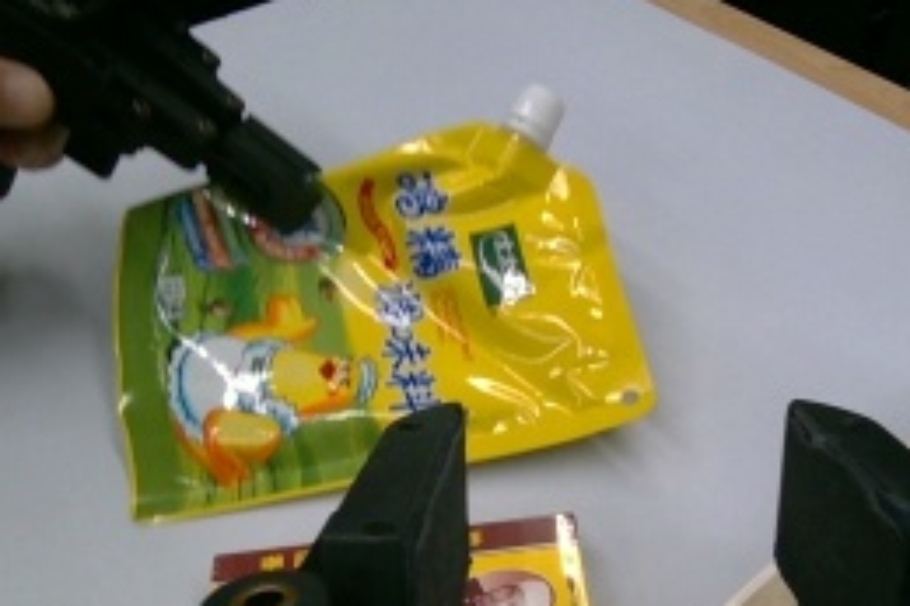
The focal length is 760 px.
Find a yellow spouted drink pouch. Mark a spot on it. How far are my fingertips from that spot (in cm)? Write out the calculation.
Where the fingertips would meet: at (618, 451), depth ≈ 11.2 cm
Yellow spouted drink pouch: at (439, 295), depth ≈ 30.4 cm
Ahead = object depth - fingertip depth = 30.4 - 11.2 = 19.2 cm
Right of the fingertips ≈ -5.6 cm
Down from the fingertips ≈ -5.1 cm
Straight-line distance = sqrt(ahead^2 + right^2 + down^2) = sqrt(19.2^2 + (-5.6)^2 + (-5.1)^2) = 20.6 cm
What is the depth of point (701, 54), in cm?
50.5
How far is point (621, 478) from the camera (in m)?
0.295
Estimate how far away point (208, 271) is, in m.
0.301
